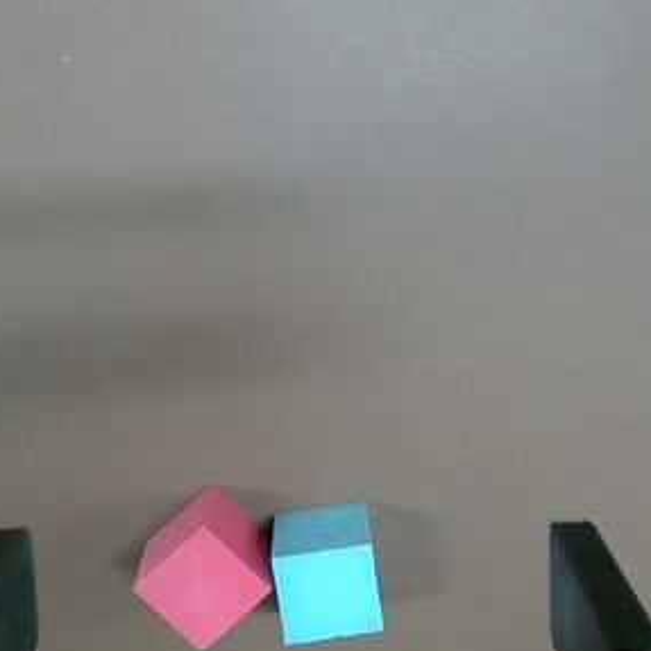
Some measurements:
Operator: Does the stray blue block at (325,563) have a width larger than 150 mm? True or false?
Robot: False.
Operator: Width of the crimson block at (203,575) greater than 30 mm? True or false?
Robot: True.
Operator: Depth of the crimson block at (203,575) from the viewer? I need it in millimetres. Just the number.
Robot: 521
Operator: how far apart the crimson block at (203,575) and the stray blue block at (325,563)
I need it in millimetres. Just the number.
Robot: 73
